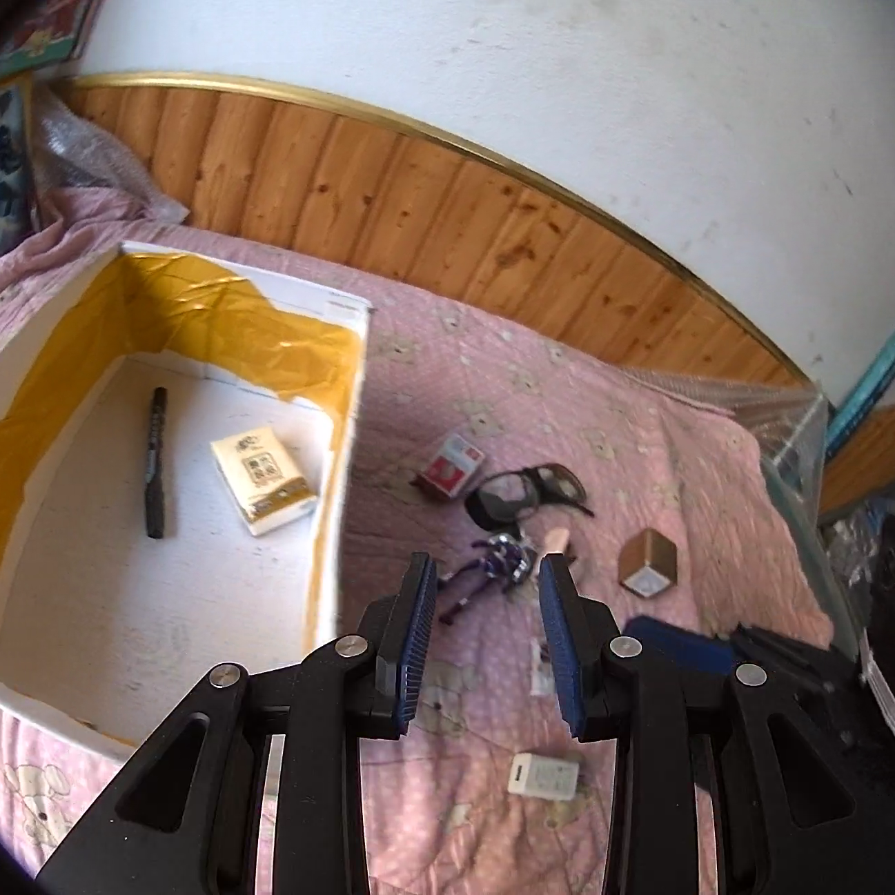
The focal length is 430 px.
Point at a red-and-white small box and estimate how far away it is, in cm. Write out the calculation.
Pixel: (450, 468)
Edges: (433, 455), (469, 482)
Span in the image = √((469 − 433)² + (482 − 455)²) = 45 px
Physical span ≈ 4.0 cm
Distance = focal length × physical span / span in the image = 430 × 4.0 / 45 = 38.2 cm
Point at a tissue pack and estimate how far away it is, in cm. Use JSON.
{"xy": [264, 477], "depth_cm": 26.4}
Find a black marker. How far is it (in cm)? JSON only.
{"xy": [156, 462], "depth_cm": 23.7}
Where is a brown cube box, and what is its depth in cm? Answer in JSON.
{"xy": [647, 563], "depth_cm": 37.2}
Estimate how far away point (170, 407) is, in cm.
28.2
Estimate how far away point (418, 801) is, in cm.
19.3
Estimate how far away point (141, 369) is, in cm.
28.2
